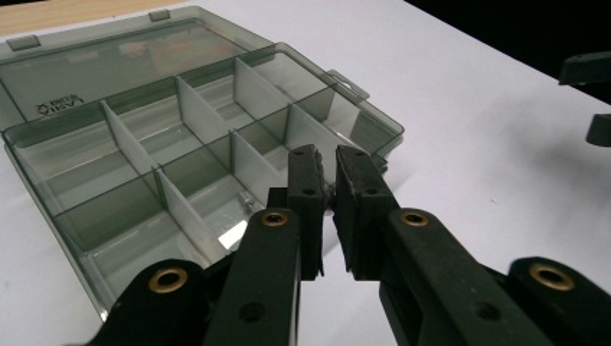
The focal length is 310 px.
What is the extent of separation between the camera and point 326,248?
192 millimetres

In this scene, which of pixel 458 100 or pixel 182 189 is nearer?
pixel 182 189

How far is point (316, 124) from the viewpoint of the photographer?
202mm

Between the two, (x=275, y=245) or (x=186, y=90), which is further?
(x=186, y=90)

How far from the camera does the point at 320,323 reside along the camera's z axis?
16.4 cm

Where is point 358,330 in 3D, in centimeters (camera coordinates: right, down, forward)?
(2.9, 8.4, 16.5)

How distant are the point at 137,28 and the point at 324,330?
1.031 feet

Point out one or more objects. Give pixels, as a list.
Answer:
- tiny grey screw [329, 193]

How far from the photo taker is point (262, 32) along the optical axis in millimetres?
348

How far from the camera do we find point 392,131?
216 millimetres

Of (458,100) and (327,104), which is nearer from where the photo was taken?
(327,104)

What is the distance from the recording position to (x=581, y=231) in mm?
243

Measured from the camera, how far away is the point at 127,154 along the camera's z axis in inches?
7.89

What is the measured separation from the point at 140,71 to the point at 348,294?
24.3 cm

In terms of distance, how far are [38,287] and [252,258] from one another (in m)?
0.15

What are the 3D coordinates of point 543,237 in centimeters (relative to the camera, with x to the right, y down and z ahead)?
(18.0, 4.9, 23.1)

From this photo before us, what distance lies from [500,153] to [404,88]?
11.2cm

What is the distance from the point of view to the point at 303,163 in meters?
0.10
